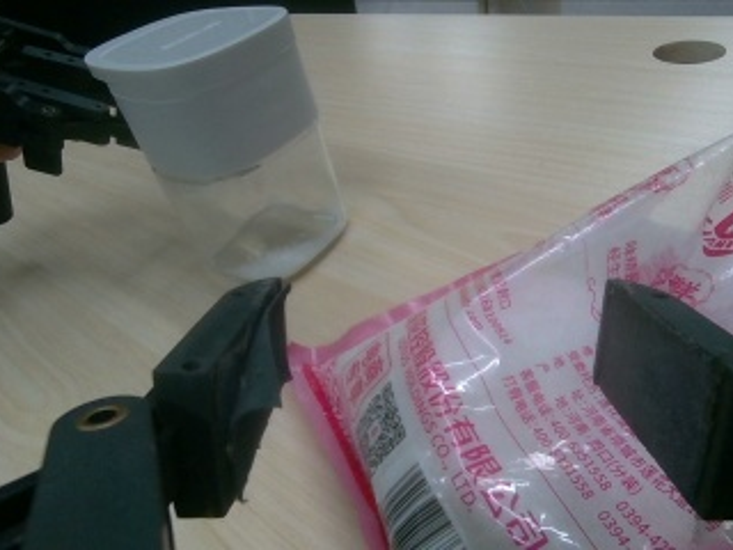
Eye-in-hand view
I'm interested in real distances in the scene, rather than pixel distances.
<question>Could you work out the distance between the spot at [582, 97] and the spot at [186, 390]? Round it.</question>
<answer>14 in</answer>
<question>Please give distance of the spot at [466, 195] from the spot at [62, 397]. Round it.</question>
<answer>9 in</answer>
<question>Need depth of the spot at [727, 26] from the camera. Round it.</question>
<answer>15 in</answer>
